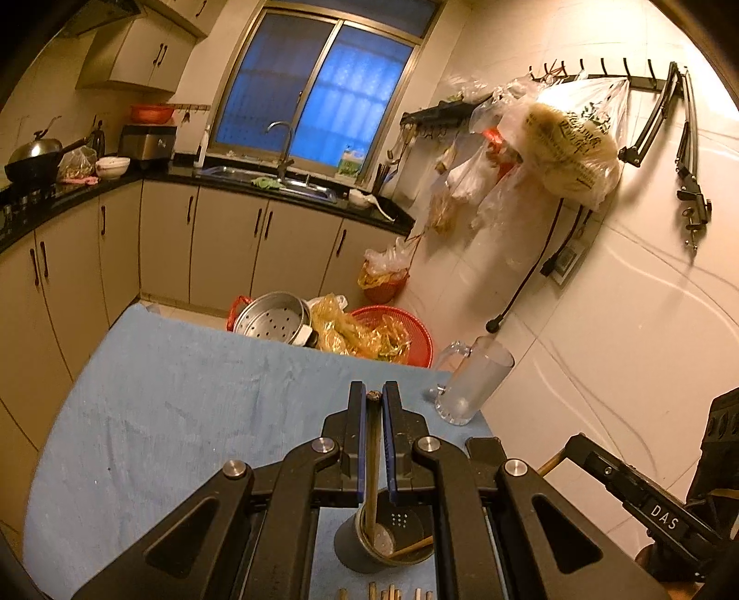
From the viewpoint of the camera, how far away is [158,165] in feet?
3.33

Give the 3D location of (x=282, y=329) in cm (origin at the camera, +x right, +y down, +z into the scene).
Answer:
(-24.8, 3.6, 78.6)

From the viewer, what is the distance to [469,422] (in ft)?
1.57

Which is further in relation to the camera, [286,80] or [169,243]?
[286,80]

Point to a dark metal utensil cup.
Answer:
(384, 544)

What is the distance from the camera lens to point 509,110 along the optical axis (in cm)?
39.6

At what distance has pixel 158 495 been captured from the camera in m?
0.19

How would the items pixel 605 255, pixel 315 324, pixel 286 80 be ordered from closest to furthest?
pixel 605 255 < pixel 315 324 < pixel 286 80

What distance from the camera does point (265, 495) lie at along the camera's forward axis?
0.06 metres

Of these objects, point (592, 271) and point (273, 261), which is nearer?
point (592, 271)

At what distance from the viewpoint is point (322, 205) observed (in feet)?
4.02

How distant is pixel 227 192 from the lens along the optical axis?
3.582 feet

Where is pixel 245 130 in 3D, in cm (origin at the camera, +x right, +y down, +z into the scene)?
(-81.1, -122.4, 144.0)

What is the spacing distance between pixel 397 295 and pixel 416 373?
82.7cm

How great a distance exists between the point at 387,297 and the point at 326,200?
572mm

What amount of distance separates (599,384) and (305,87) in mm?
2039

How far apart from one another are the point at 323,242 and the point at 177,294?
0.89 m

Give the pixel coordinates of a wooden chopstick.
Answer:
(372,466)

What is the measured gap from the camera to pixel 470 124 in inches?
27.06

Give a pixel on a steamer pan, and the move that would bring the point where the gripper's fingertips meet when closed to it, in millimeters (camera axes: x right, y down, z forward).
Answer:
[273, 319], offset (-291, -28, 694)
